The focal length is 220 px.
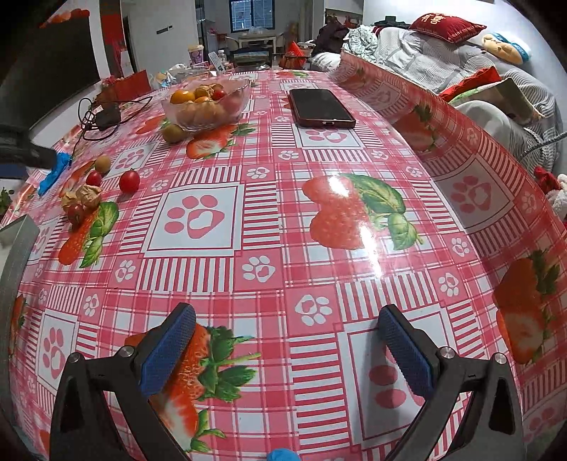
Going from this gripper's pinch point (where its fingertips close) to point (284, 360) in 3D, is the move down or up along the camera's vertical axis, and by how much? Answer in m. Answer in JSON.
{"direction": "down", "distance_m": 0.023}

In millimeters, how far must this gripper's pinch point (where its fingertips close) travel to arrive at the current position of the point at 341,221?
68

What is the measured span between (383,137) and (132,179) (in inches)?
11.37

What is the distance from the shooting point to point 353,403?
0.083 m

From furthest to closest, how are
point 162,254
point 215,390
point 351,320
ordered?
point 162,254 > point 351,320 > point 215,390

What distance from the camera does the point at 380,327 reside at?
0.105m

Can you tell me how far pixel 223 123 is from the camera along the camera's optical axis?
0.245 meters

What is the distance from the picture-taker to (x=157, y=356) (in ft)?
0.217

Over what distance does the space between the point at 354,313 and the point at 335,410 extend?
2.14 inches

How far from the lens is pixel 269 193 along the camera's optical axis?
16.8 centimetres

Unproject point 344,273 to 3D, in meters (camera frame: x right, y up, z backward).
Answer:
(0.035, -0.019, -0.127)

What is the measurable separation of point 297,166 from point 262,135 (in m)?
0.073

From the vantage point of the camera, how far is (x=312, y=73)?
0.452m

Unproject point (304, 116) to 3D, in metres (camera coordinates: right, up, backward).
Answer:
(0.024, 0.156, -0.240)

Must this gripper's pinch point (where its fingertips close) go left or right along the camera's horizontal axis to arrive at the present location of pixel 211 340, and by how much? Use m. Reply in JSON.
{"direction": "left", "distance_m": 0.040}

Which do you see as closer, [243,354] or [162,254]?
[243,354]

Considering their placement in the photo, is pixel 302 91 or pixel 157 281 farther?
pixel 302 91

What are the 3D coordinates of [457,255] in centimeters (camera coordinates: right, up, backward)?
(13.3, -1.0, -13.1)

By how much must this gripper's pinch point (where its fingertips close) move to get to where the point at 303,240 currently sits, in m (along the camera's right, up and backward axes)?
(0.011, 0.038, -0.013)

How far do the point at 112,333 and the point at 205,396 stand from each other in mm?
75

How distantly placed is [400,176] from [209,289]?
0.191 meters

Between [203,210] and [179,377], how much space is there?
0.118 metres

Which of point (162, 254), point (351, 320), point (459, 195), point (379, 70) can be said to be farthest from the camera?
point (379, 70)

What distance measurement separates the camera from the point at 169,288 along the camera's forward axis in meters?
0.120

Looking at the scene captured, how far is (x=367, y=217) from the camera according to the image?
0.504 feet

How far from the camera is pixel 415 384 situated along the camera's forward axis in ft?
0.202

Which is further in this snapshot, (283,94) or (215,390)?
(283,94)
